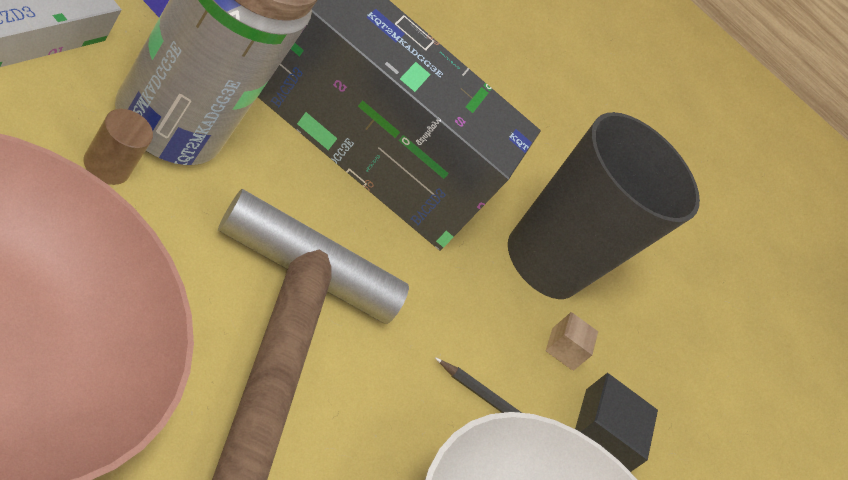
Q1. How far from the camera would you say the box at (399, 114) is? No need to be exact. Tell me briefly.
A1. About 0.71 m.

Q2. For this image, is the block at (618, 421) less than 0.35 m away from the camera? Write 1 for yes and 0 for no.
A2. 0

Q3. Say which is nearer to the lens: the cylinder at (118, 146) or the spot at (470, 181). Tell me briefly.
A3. the cylinder at (118, 146)

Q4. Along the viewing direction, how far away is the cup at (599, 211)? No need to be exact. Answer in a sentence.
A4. The cup at (599, 211) sits about 0.72 m away.

